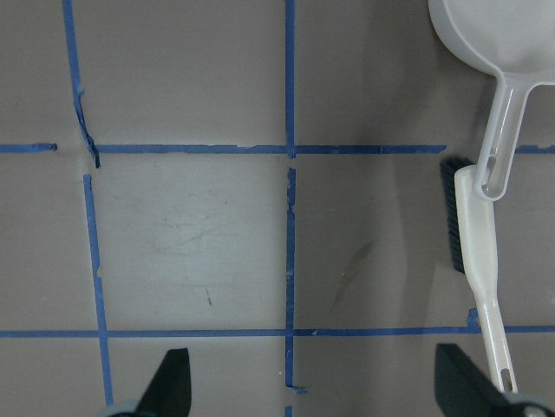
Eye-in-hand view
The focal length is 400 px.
Q1. Based on this photo, what's the distance between the point at <76, 392> and the point at <3, 301> (millimetres)? A rough figure will do. Spell it out.
A1. One hundred fifty-two millimetres

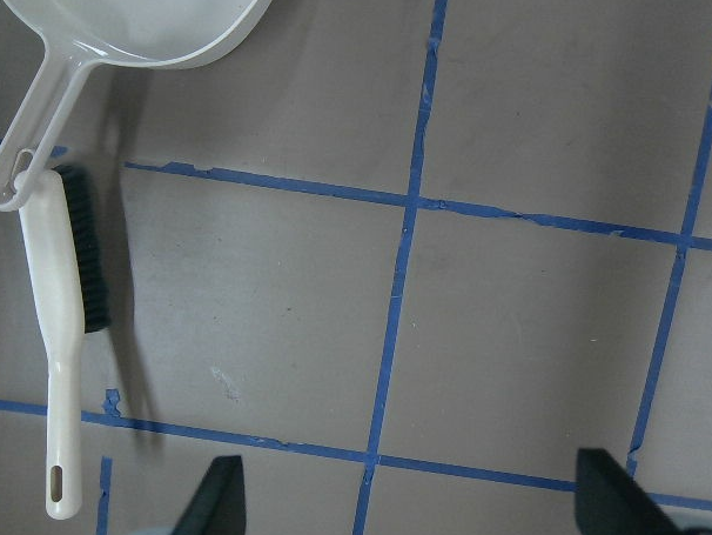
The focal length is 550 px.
Q2. Based on this photo, what's the distance between the point at <94, 454> and the point at <672, 4> (millimetres)? A rough figure will do. Spell it out.
A2. Six hundred thirty-nine millimetres

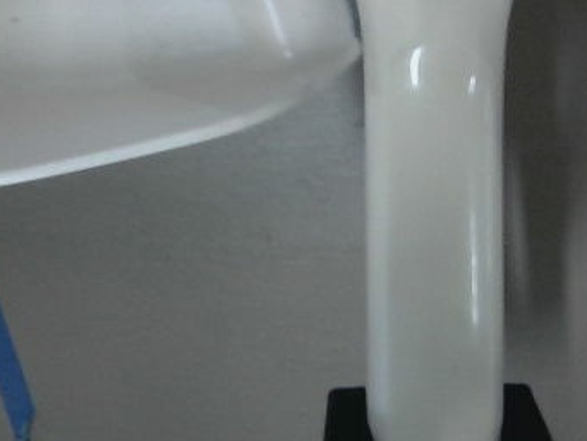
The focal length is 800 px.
Q3. Based on this photo, what's the distance between the point at <179, 69> and the point at <96, 40> (millimetres)? A rough figure will do. Spell it out.
A3. Twenty-two millimetres

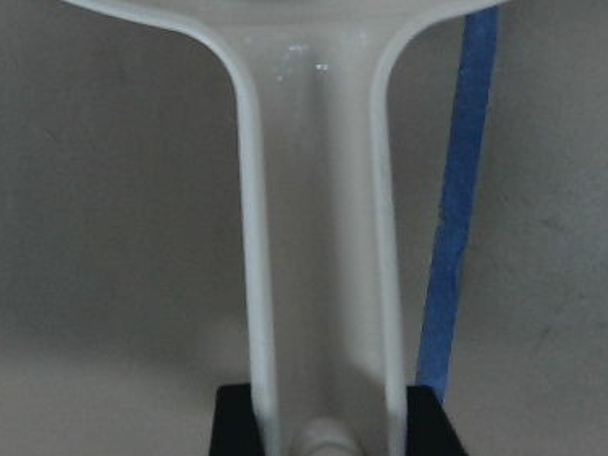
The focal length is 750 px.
Q4. Based on this photo, what's the distance between the point at <519, 18> and the point at <172, 122> (millimetres)? A rough figure will do. Spell it out.
A4. One hundred eight millimetres

